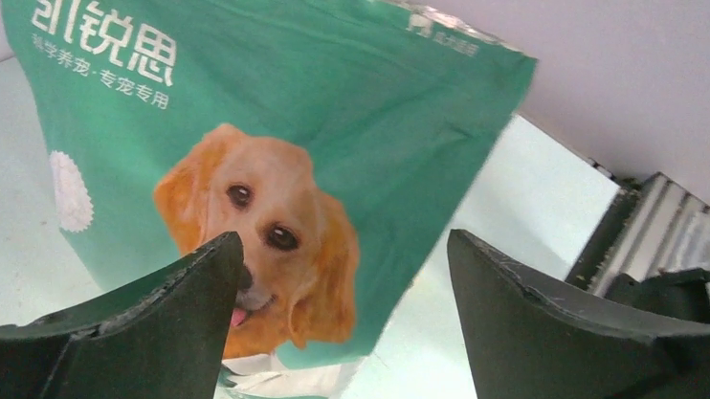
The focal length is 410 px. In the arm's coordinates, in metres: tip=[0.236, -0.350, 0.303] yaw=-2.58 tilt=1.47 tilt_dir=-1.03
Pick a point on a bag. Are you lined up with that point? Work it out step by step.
Bag: at (304, 144)
Going straight down, the gripper lands at: (337, 259)
Error right in the picture ≈ -0.017 m
Error up in the picture ≈ 0.032 m
Picture right, in the arm's axes = (cos(yaw), sin(yaw)) = (cos(-2.58), sin(-2.58)) = (-0.846, -0.533)
Picture up, in the arm's axes = (-sin(yaw), cos(yaw)) = (0.533, -0.846)
Move = error right · picture right + error up · picture up = -0.017 · (-0.846, -0.533) + 0.032 · (0.533, -0.846) = (0.031, -0.018) m
New position = tip + move = (0.236, -0.350) + (0.031, -0.018) = (0.267, -0.368) m
Length of the move = √(0.031² + (-0.018)²) = 0.036 m
Lined up (within 0.02 m)? 0.036 ≥ 0.02, so no
